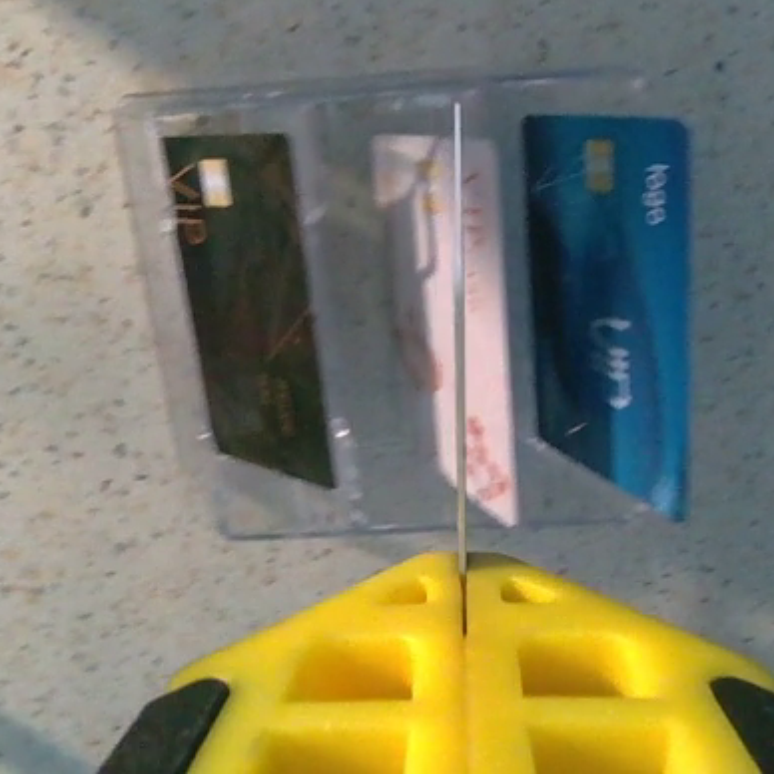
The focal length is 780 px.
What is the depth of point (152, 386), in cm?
22.2
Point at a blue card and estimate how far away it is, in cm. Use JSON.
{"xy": [611, 316], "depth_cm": 17.1}
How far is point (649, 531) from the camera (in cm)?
26.0
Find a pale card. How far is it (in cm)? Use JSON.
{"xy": [481, 378], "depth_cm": 17.2}
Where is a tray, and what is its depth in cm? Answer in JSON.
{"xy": [372, 505], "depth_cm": 23.4}
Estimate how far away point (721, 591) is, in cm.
27.1
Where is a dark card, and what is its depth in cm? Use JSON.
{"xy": [254, 304], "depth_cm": 18.6}
